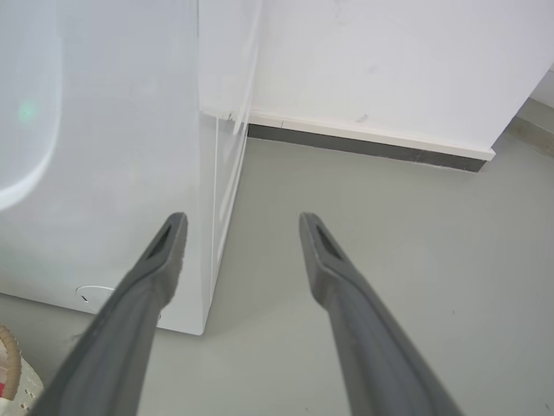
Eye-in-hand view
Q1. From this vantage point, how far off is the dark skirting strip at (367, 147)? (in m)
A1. about 0.855 metres

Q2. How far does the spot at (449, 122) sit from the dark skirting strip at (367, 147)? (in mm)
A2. about 205 millimetres

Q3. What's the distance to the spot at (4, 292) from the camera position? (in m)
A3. about 0.378 metres

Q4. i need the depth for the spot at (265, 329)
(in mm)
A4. about 465 millimetres

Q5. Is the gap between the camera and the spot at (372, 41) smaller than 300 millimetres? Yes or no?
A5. no

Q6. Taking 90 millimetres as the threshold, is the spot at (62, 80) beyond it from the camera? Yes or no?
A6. yes

